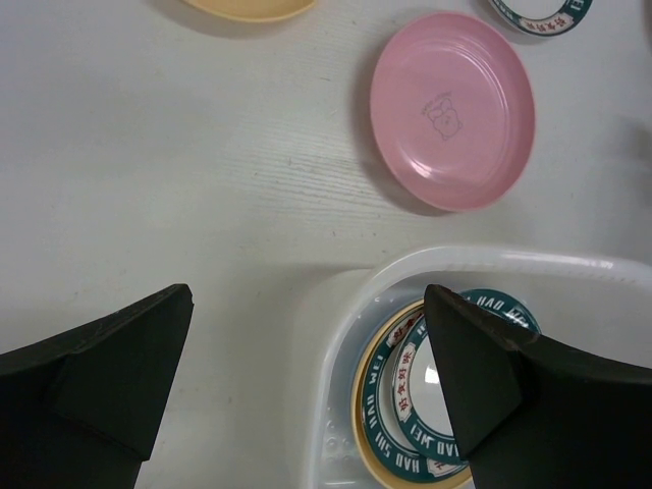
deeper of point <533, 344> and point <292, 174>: Point <292, 174>.
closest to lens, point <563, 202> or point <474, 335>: Point <474, 335>.
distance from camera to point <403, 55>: 15.5 inches.
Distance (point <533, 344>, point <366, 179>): 12.6 inches.
